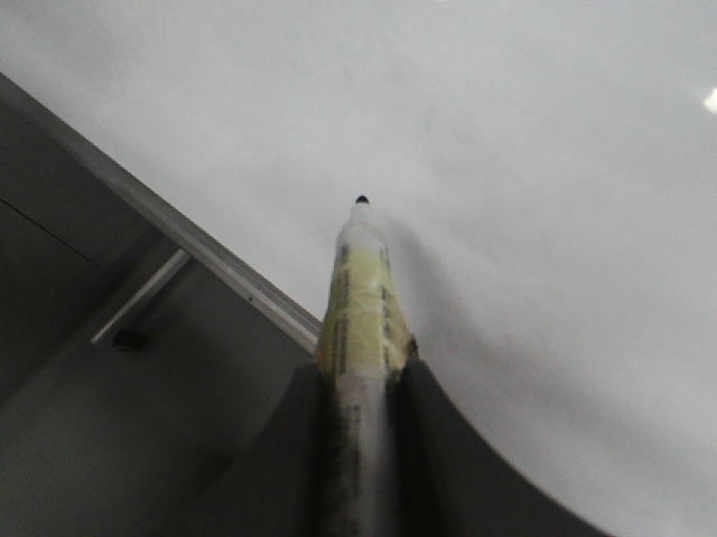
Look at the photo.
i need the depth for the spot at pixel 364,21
It's about 20.9 centimeters away.
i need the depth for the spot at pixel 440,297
It's about 23.1 centimeters away.
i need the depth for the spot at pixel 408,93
It's about 20.8 centimeters away.
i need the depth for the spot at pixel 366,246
It's about 14.7 centimeters away.
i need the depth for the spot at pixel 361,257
It's about 14.3 centimeters away.
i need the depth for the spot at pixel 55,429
It's about 117.5 centimeters away.
